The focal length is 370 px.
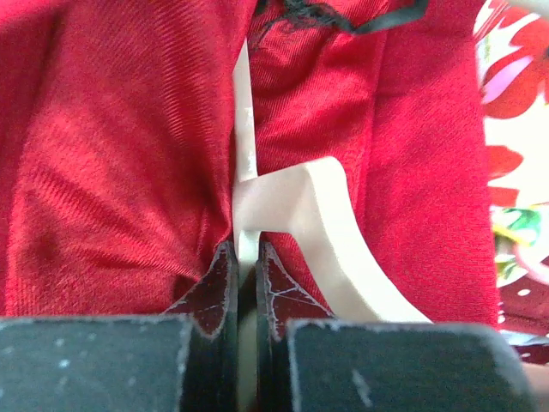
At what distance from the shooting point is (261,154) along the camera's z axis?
0.151 meters

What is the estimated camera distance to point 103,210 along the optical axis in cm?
12.0

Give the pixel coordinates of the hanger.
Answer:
[311, 210]

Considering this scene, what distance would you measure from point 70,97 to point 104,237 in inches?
1.88

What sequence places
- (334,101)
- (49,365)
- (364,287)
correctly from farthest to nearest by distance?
1. (334,101)
2. (364,287)
3. (49,365)

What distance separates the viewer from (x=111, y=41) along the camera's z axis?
11.7 centimetres

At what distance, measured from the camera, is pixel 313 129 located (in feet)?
0.518

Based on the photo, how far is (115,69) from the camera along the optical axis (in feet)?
0.394

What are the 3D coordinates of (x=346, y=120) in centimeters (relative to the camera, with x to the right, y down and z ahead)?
(3.1, -3.7, 16.1)

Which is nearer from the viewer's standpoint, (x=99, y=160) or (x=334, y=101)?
(x=99, y=160)

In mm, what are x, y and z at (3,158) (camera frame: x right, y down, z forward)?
(-90, -16, 117)

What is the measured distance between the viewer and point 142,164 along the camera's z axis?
12.8 cm

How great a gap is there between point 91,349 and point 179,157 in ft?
0.349

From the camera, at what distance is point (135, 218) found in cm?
12.5

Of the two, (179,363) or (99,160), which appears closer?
(179,363)

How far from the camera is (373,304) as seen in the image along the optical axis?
0.269ft
